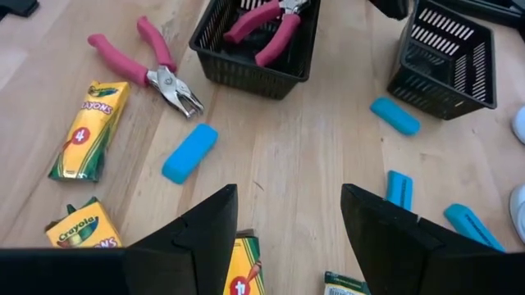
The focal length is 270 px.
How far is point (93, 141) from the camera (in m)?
0.212
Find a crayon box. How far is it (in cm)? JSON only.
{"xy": [239, 282], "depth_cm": 19.1}
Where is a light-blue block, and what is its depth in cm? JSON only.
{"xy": [189, 153], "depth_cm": 23.4}
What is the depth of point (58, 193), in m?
0.208
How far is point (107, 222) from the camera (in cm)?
19.1
